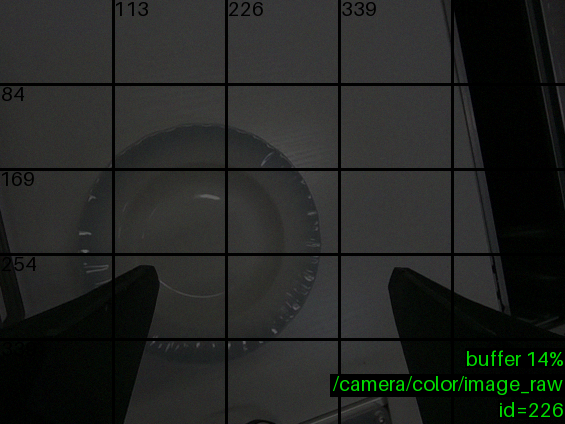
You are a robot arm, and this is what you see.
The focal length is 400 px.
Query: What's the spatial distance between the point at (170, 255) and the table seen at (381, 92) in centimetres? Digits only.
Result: 24.3
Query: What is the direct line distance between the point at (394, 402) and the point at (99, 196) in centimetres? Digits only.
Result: 32.0
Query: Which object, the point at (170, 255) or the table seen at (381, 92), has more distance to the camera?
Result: table seen at (381, 92)
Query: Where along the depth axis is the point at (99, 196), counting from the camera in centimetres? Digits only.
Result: 28.7
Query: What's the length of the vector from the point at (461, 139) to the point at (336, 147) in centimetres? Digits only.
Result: 13.7
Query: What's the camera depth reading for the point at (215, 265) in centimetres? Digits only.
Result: 33.3
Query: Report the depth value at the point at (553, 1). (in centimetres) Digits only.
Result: 50.1
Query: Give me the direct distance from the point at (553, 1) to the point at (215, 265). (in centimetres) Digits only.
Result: 52.7
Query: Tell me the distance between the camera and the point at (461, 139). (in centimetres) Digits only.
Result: 40.3
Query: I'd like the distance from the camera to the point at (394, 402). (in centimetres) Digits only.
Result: 37.5
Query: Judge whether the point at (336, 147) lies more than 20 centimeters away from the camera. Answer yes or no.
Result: yes
